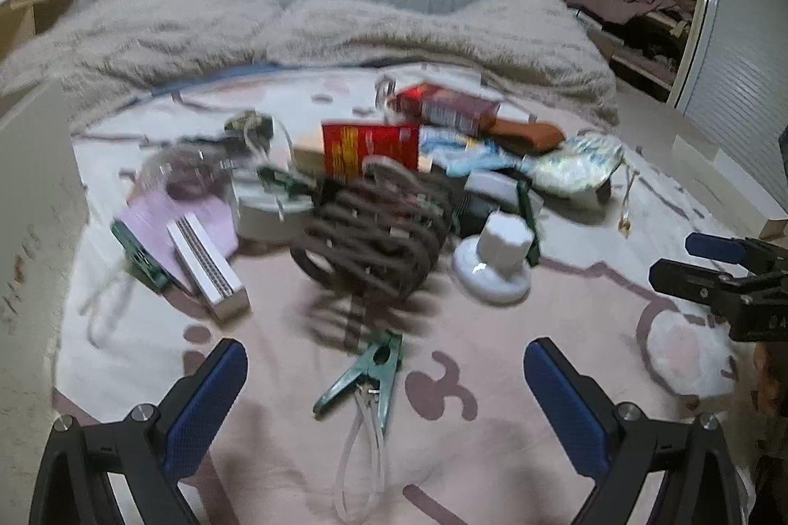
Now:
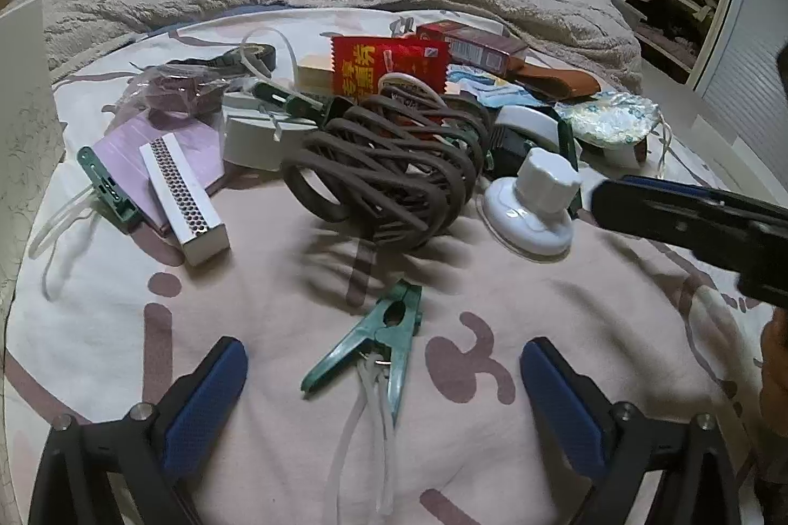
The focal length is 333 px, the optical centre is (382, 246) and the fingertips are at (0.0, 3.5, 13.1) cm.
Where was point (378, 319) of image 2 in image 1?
[370, 359]
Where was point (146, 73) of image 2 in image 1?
[164, 154]
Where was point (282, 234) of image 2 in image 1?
[291, 294]
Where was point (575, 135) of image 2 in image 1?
[537, 190]
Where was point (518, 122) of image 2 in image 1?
[482, 187]
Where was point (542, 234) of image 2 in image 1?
[500, 285]
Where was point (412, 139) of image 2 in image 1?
[388, 220]
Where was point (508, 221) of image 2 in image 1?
[472, 276]
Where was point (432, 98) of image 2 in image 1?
[406, 178]
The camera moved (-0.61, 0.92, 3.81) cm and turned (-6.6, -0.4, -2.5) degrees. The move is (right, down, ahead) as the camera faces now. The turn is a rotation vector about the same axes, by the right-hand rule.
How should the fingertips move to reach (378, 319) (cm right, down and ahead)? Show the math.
In image 1: (370, 359)
Lens distortion: too large to triangulate
Estimated depth ≈ 10.6 cm
Right of the camera = (x − centre x) × depth / focal length = (378 − 382) × 10.6 / 333 = -0.1 cm
Down from the camera = (y − centre y) × depth / focal length = (319 − 246) × 10.6 / 333 = 2.3 cm
Offset = (right, down, depth) − fingertips = (-0.1, 2.3, 10.6) − (0.0, 3.5, 13.1) = (-0.1, -1.2, -2.5) cm
If I closed now, would that point be between the fingertips? maybe
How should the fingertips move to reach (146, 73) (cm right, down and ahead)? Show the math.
In image 1: (164, 154)
Lens distortion: too large to triangulate
Estimated depth ≈ 14.1 cm
Right of the camera ≈ -14.1 cm
Down from the camera ≈ -10.4 cm
Offset = (right, down, depth) − fingertips = (-14.1, -10.4, 14.1) − (0.0, 3.5, 13.1) = (-14.1, -13.9, 1.0) cm
If I closed now, would that point be between the fingertips? no
